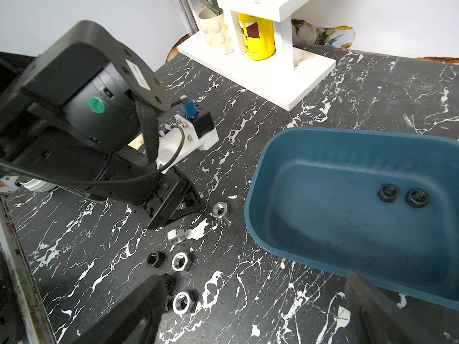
- the storage box at pixel (258, 190) approach depth from the jaw tips: 6.0 inches.
